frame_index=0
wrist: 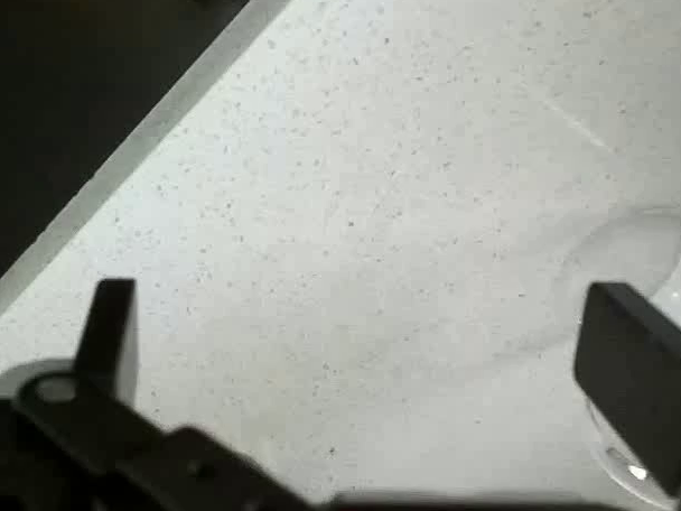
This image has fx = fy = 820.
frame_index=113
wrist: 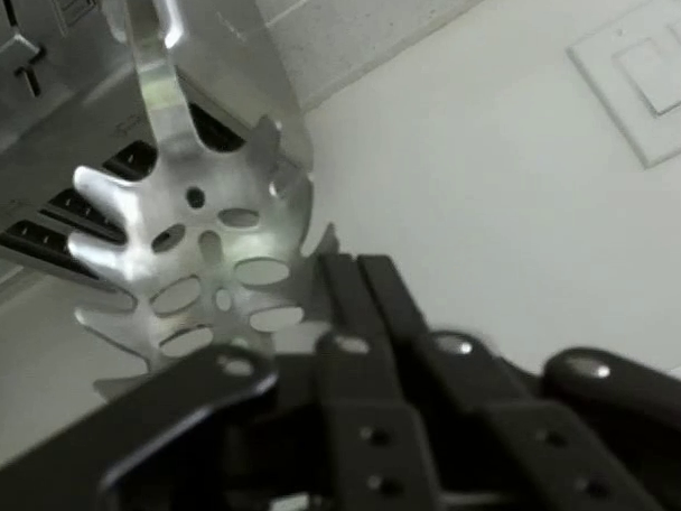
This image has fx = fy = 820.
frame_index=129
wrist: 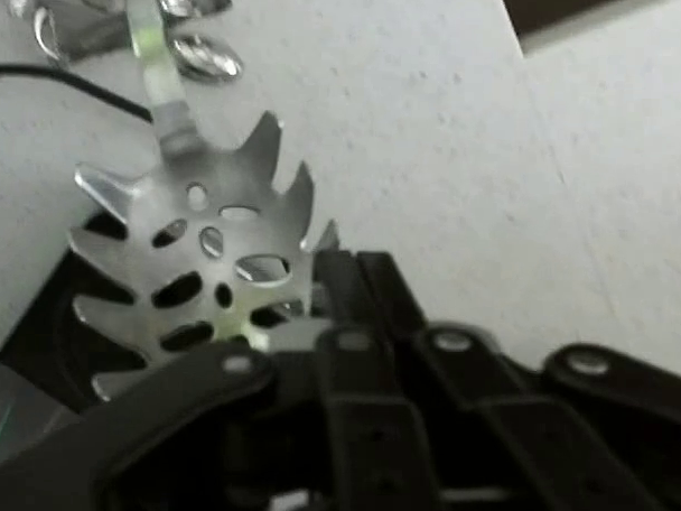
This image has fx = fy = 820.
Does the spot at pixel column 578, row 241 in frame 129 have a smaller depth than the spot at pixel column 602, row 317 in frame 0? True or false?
false

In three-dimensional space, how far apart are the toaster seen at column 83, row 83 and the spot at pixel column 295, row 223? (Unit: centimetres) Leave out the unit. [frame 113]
37.0

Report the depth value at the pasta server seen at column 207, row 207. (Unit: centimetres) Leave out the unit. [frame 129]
18.5

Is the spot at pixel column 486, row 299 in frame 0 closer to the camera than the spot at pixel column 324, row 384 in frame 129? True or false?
false

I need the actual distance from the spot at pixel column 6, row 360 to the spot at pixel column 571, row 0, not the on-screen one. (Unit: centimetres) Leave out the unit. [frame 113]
64.8

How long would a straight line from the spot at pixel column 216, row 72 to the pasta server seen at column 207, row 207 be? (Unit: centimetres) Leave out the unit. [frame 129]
30.8

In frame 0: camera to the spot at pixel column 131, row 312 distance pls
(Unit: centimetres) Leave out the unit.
14.2

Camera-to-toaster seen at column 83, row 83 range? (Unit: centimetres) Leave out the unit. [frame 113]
50.4

